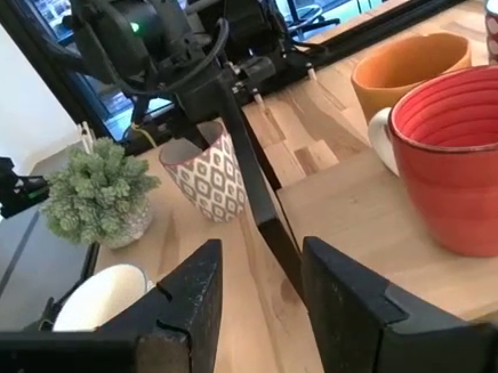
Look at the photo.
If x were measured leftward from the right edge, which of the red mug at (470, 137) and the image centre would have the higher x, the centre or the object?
The centre
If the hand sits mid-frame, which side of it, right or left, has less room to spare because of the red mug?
Right
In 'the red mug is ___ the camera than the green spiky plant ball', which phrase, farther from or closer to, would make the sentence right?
Closer to
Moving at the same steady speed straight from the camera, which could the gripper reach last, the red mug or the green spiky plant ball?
The green spiky plant ball
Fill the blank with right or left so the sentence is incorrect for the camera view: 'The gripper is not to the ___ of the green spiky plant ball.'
Right
